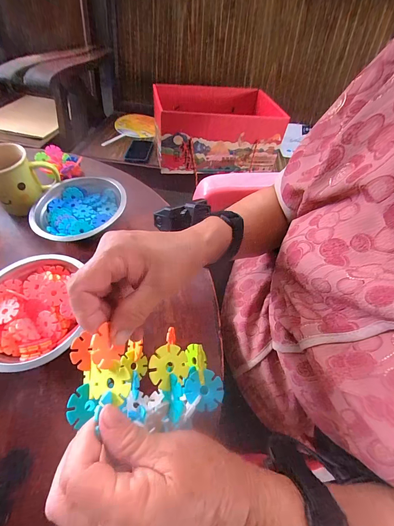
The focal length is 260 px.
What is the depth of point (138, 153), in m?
0.939
